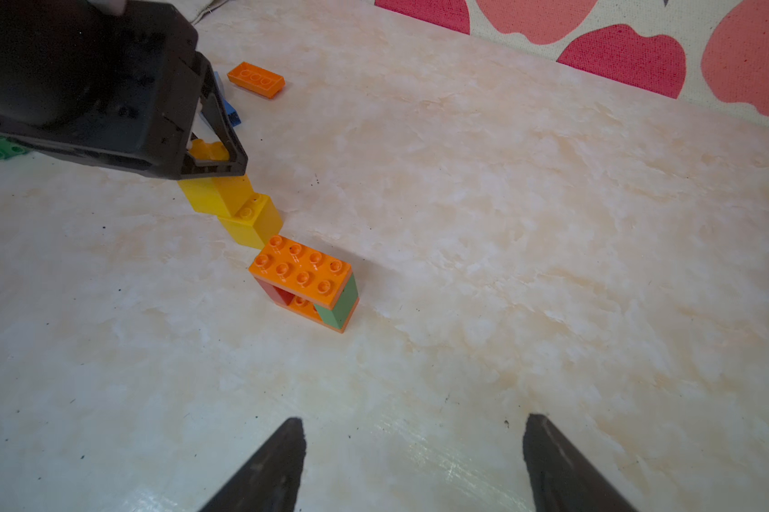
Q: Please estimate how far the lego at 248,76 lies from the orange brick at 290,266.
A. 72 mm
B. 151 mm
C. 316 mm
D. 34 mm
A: C
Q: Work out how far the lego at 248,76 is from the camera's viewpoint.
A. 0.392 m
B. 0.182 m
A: A
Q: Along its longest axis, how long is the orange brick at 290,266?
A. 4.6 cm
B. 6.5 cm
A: B
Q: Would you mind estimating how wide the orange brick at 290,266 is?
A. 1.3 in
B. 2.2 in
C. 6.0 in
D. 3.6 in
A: A
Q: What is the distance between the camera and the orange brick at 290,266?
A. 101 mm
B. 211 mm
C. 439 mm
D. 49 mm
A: B
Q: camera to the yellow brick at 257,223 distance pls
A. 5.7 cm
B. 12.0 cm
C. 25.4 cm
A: C
